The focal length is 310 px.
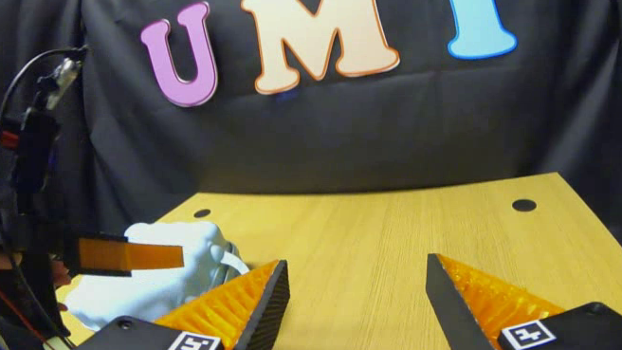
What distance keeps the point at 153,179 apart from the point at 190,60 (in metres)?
0.547

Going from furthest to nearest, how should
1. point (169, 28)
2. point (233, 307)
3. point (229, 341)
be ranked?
point (169, 28), point (233, 307), point (229, 341)

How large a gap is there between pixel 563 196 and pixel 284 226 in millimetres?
690

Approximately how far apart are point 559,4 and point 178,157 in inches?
51.20

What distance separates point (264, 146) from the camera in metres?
0.863

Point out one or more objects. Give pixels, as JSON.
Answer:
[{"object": "suitcase", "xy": [162, 279]}]

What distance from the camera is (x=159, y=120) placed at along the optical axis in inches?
36.11

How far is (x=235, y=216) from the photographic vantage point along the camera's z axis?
2.812ft

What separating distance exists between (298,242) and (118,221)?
0.970 m

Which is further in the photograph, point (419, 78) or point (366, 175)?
point (366, 175)

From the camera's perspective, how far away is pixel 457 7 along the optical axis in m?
0.564

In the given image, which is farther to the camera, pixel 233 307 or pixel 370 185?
pixel 370 185

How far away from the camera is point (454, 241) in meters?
0.542

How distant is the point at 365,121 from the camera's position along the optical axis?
74.7cm

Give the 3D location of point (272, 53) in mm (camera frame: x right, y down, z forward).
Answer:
(-109, -354, 733)

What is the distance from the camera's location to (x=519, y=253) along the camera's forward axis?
1.438 ft

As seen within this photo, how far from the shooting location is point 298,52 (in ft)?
2.349

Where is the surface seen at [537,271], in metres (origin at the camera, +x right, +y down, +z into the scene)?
(0.362, 0.202, 0.381)
